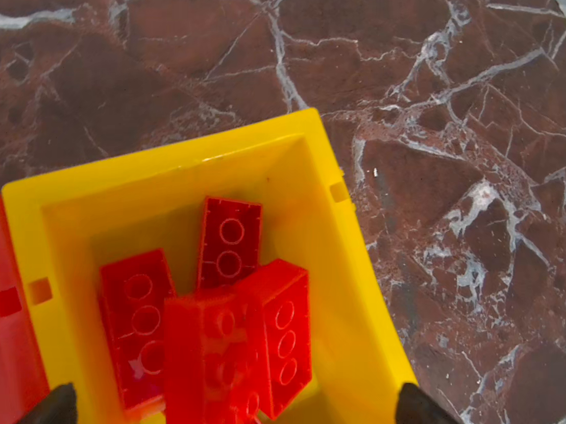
Question: The red lego @ (137, 281) would fall on which page of a book spread, right or left, if the image is printed as-is?
Answer: left

Question: Would cropping away the right half of this picture keep the red lego @ (137, 281) in view?
Answer: yes

